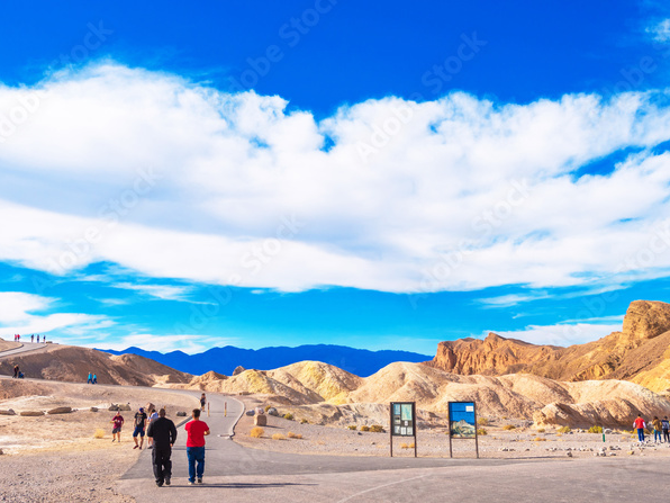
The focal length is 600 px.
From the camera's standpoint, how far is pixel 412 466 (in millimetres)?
21156

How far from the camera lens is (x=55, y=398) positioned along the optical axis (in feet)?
178

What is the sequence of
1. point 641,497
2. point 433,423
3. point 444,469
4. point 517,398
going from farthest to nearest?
1. point 517,398
2. point 433,423
3. point 444,469
4. point 641,497

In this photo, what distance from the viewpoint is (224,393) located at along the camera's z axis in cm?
7393

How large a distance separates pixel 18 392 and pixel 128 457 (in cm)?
4883

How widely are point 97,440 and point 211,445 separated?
9.79m

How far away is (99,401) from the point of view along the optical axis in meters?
57.9

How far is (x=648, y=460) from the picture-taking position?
23.3 metres

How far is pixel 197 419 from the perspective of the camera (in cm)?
1483

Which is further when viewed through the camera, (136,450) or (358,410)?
(358,410)

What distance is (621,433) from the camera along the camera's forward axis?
46880mm

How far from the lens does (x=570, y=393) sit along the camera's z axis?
77.1 metres

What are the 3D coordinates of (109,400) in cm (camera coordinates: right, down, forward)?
(-2213, 1466, 5937)

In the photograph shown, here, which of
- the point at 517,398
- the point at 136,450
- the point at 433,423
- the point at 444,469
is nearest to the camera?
the point at 444,469

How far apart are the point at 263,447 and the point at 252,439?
4349 mm

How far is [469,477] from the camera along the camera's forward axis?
1718cm

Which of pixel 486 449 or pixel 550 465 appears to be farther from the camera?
pixel 486 449

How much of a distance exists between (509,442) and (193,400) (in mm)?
34802

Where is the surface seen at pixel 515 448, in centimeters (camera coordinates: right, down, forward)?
(951, 1039, 3153)

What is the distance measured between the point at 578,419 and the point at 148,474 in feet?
155

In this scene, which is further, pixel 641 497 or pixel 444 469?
pixel 444 469

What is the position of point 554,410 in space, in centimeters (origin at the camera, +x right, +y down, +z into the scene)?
(1944, 1407, 5282)

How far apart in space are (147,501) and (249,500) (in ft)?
6.91
